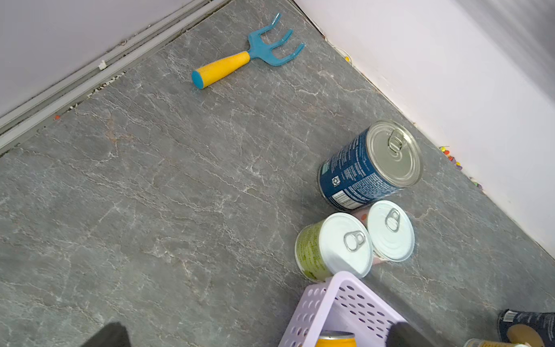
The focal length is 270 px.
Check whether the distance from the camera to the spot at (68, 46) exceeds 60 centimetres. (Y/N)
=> N
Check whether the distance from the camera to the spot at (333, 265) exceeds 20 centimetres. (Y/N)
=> Y
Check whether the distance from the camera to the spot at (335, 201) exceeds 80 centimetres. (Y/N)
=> N
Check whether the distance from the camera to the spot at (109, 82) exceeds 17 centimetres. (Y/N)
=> Y
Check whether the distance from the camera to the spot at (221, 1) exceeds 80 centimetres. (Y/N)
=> N
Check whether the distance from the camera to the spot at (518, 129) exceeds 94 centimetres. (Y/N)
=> N
